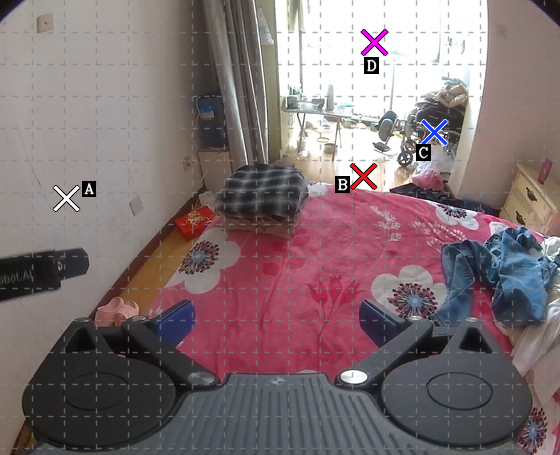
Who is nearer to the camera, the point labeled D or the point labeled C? point labeled C
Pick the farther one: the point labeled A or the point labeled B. point labeled B
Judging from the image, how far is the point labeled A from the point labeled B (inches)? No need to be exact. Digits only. 81
